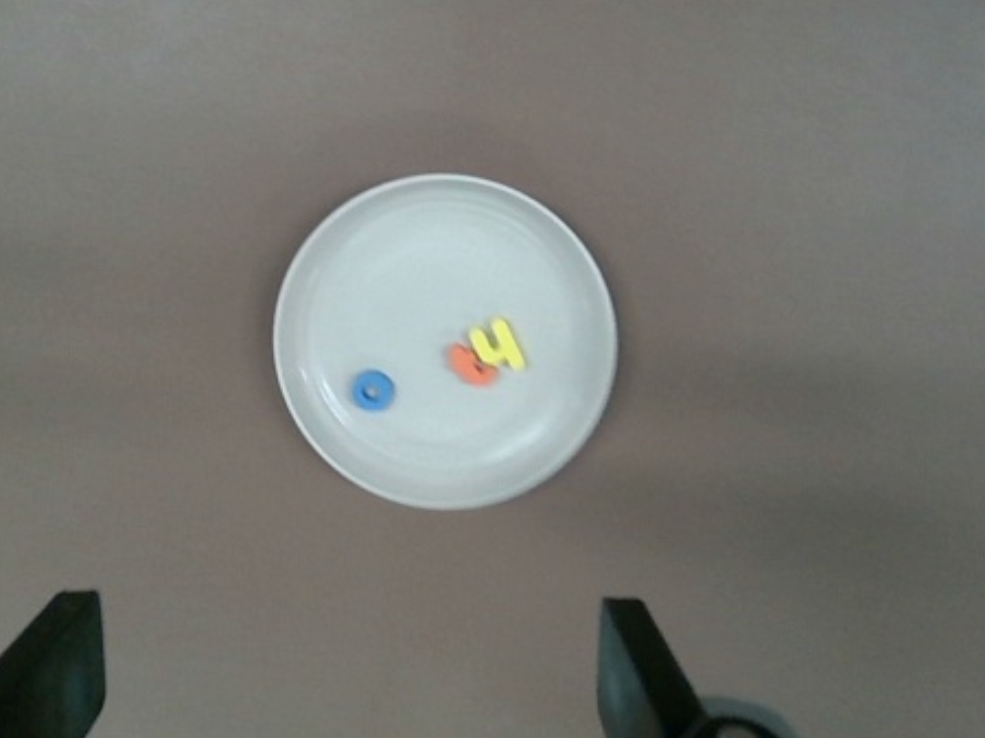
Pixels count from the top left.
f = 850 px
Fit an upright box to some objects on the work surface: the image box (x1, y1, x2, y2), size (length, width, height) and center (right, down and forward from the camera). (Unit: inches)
1. white plate: [274, 175, 617, 508], [7.7, 7.7, 0.7], [-1.2, -0.5, 19.9] in

